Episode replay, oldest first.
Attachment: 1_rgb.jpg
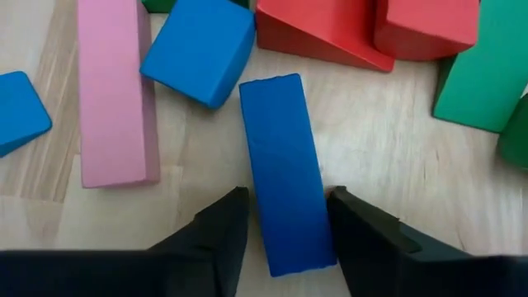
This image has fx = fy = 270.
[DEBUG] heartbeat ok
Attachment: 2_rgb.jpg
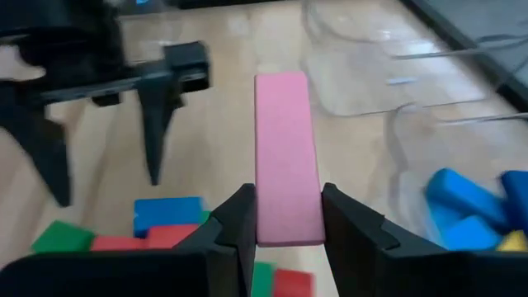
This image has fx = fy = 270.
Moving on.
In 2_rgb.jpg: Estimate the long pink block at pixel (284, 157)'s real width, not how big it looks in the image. My estimate is 24 mm.
